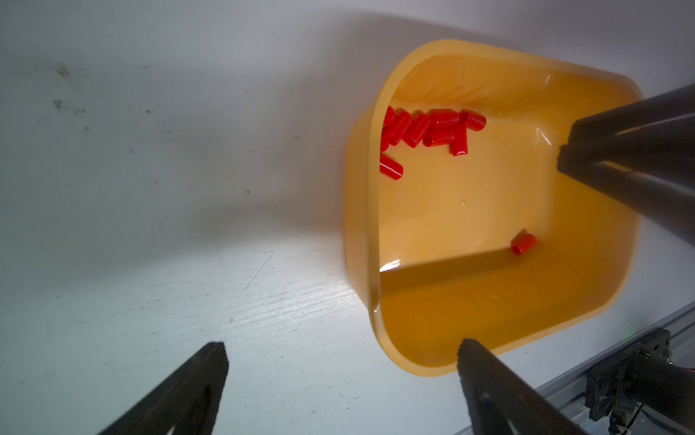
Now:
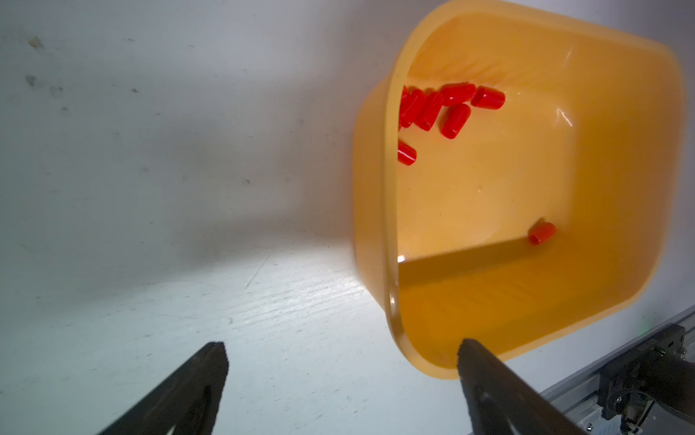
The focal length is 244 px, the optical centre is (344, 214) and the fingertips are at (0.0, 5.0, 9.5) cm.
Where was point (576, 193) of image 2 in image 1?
[555, 206]
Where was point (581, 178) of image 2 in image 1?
[560, 193]
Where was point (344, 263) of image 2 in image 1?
[336, 267]
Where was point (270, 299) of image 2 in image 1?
[268, 300]
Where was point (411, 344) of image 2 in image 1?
[393, 340]
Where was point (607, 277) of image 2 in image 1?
[583, 284]
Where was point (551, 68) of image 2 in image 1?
[525, 95]
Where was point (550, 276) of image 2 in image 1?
[530, 283]
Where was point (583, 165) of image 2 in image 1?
[561, 181]
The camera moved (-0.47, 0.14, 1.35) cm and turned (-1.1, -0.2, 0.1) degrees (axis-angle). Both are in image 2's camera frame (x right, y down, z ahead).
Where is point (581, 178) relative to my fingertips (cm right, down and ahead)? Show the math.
Same point in image 1: (560, 193)
Lens distortion: small
Corrected for the turn = (560, 193) rotated by (1.1, 0.2, -0.1) degrees = (562, 188)
Parallax in x = 562 - 581 = -19 px
Pixels from centre = 562 - 344 = 218 px
Depth = (focal length · move right - pixels from centre · move ahead) / parallax = (244 · (-0.47) - 218 · 1.35) / (-19) = (-114.68 - 294.3) / (-19) = -408.98 / (-19) = 21.5 cm
Right of the camera ≈ 21.0 cm
Down from the camera ≈ -3.0 cm
Offset = (right, down, depth) - fingertips = (21.0, -3.0, 21.5) - (0.0, 5.0, 9.5) = (21.0, -8.0, 12.0) cm
Between the fingers? no
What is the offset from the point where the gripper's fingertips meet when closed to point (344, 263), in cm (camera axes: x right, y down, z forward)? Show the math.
Same point in image 1: (336, 267)
Lens distortion: small
Corrected for the turn = (336, 267) rotated by (1.1, 0.2, -0.1) degrees = (337, 262)
Parallax in x = 337 - 344 = -7 px, too small to triangulate
Estimated depth ≈ 16.5 cm
Right of the camera ≈ 0.0 cm
Down from the camera ≈ 3.1 cm
Offset = (right, down, depth) - fingertips = (0.0, 3.1, 16.5) - (0.0, 5.0, 9.5) = (0.0, -1.9, 7.0) cm
Between the fingers? no
